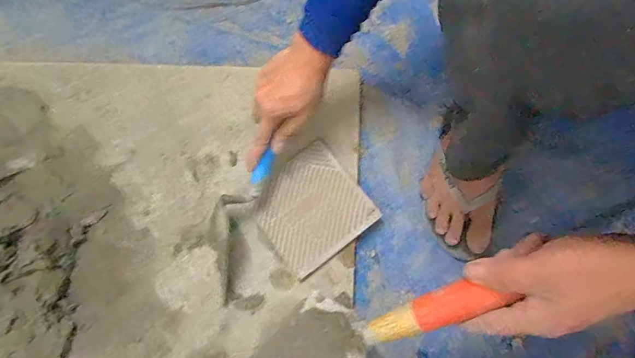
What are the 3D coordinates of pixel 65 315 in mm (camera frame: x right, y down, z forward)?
(-339, 183, 520)

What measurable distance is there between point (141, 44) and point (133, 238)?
0.351 meters

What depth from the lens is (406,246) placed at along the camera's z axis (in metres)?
0.565

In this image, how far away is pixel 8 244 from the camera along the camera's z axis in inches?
20.93

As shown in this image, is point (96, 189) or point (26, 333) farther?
point (96, 189)

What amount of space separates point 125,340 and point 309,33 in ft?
1.531

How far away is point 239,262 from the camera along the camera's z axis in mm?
552

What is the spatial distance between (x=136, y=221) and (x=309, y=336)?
31.0 centimetres

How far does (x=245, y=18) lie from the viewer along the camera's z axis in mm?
699

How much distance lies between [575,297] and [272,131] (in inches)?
14.13

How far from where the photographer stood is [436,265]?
55.0 centimetres

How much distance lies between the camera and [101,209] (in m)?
0.569

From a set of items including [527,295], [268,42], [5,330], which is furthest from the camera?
[268,42]

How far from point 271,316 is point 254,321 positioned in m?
0.024

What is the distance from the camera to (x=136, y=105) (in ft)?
2.052

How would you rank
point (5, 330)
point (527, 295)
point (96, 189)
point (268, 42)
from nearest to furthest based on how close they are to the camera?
point (527, 295) < point (5, 330) < point (96, 189) < point (268, 42)

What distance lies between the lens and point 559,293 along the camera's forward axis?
0.274 m

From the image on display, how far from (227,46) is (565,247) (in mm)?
592

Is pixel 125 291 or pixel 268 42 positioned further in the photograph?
pixel 268 42

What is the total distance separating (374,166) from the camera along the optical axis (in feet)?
1.954

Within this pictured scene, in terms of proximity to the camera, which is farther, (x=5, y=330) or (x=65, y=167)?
(x=65, y=167)

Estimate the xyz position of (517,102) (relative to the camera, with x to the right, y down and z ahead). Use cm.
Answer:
(29.2, -11.2, 56.6)

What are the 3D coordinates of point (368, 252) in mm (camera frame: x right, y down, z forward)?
(75, 107, 569)
